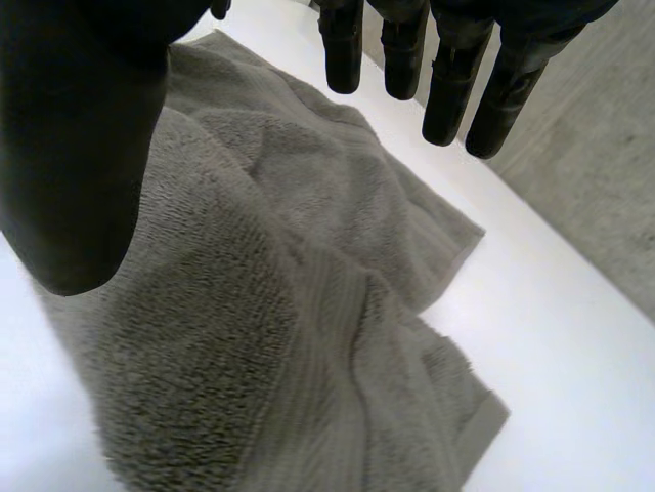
<question>Is the point at <536, 470> less than 6 in away from where the picture was taken?</question>
<answer>no</answer>
<question>What's the depth to the point at <275, 28>, in inches? Roughly is fine.</question>
<answer>26 in</answer>
<question>Depth to the point at <628, 213>, please. Answer in inches. Roughly is fine.</question>
<answer>21 in</answer>
<question>How far into the scene is the point at <578, 120>, counting from the camera, in inches? Roughly is fine.</question>
<answer>22 in</answer>
<question>I need to know which of the point at <640, 236> and the point at <625, 388> is farther from the camera.</question>
<answer>the point at <640, 236></answer>
<question>Estimate depth: the point at <514, 394>. Answer in inches. Roughly is fine.</question>
<answer>14 in</answer>
<question>Give an estimate of the distance between the point at <578, 120> and the point at <628, 213>. Answer in inches. Roughly is fine.</question>
<answer>6 in</answer>
